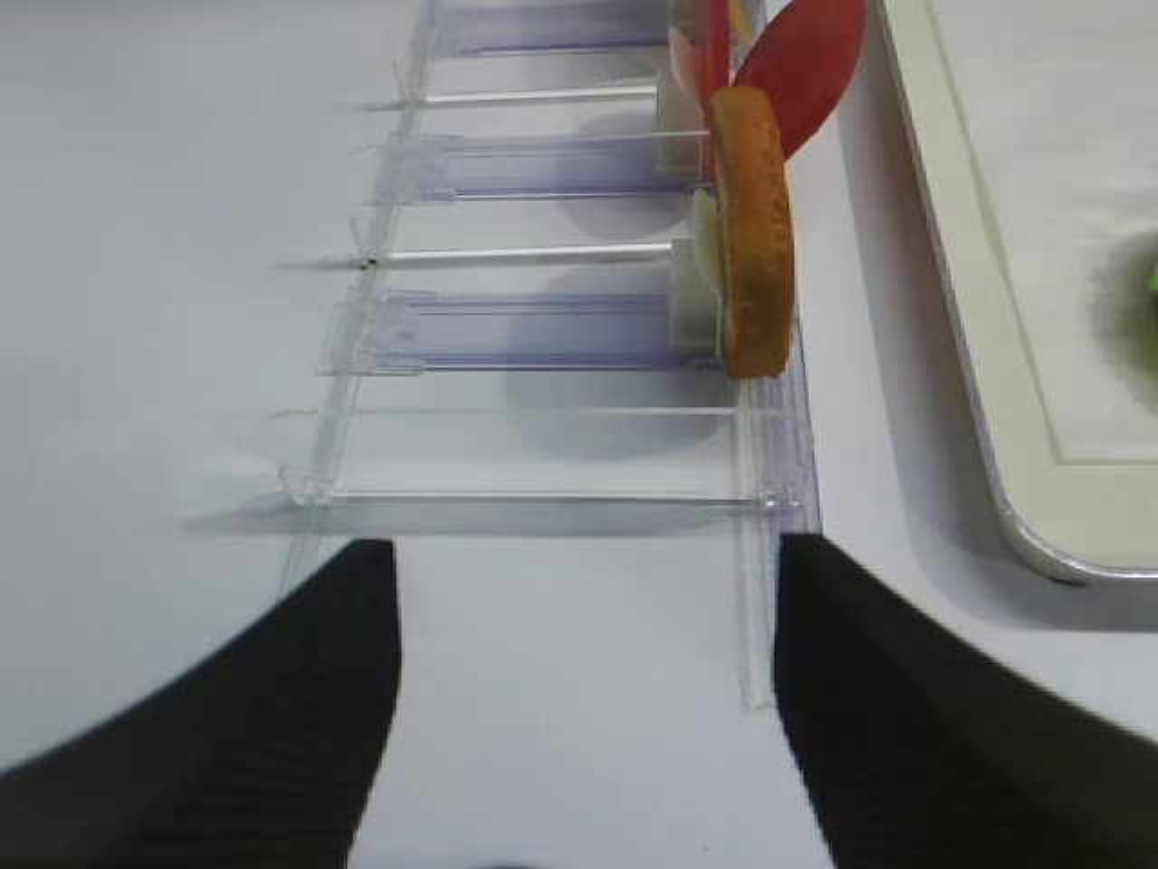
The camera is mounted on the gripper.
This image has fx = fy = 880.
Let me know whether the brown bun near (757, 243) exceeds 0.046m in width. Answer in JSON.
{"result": false}
